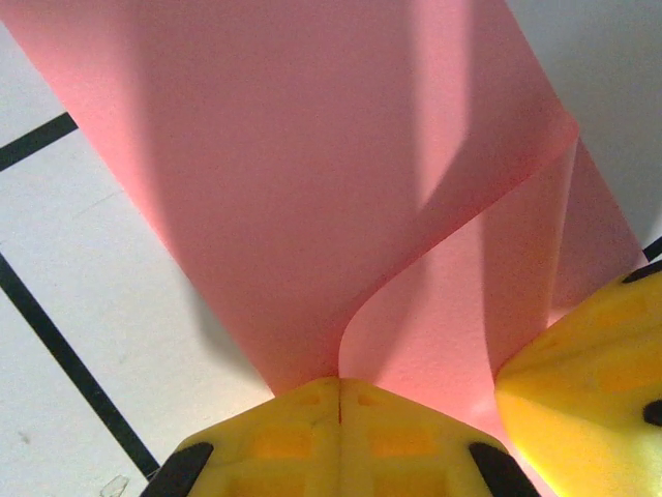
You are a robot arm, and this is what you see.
How far away from the viewer does the surface at (x=582, y=63) sit? No need to be exact. Use a full sentence. The camera is separated from the surface at (x=582, y=63) by 0.10 m.
Looking at this photo, what's the depth of the surface at (x=331, y=181)? No need to be exact. Use a full sentence. From the viewpoint of this photo, the surface at (x=331, y=181) is 0.09 m away.
What depth would a depth sensor at the camera report for the surface at (x=33, y=422)? No need to be exact. Use a full sentence. From the viewpoint of this photo, the surface at (x=33, y=422) is 0.08 m away.
